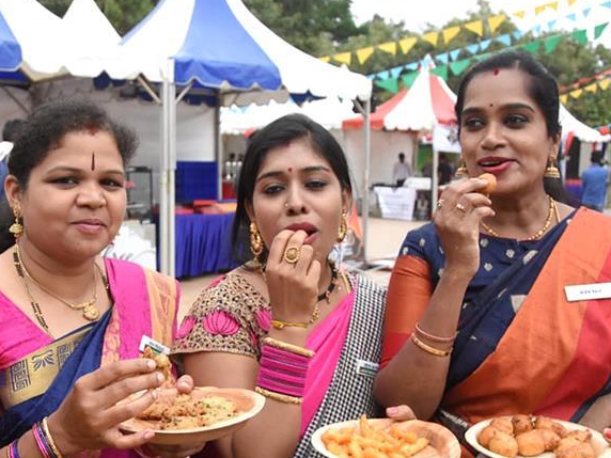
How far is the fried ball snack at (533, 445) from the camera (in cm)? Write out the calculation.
Opposite edges: (516, 441), (556, 435)
Real size ≈ 10.7 cm
Apparent size = √((556 - 516)² + (441 - 435)²) = 40 px
Focal length ≈ 710 px
Depth = focal length × real size / apparent size = 710 × 10.7 / 40 = 189.9 cm
